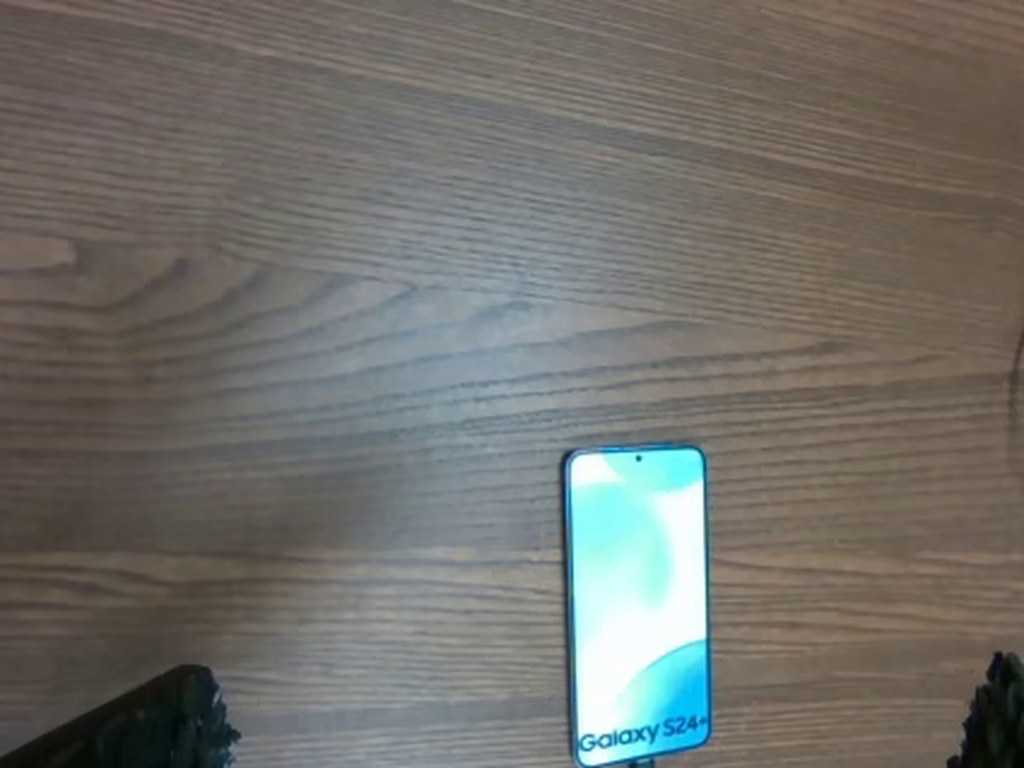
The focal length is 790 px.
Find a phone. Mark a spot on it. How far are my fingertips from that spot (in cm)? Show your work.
Where the fingertips would meet: at (600, 711), depth: about 9.5 cm
Phone: at (637, 497), depth: about 39.1 cm
Ahead = object depth - fingertip depth = 39.1 - 9.5 = 29.6 cm
Right of the fingertips: about 1.5 cm
Down from the fingertips: about -0.3 cm
Total distance = sqrt(ahead^2 + right^2 + down^2) = sqrt(29.6^2 + 1.5^2 + (-0.3)^2) = 29.6 cm
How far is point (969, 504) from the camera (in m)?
0.483
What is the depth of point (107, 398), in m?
0.314
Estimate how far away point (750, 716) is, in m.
0.429
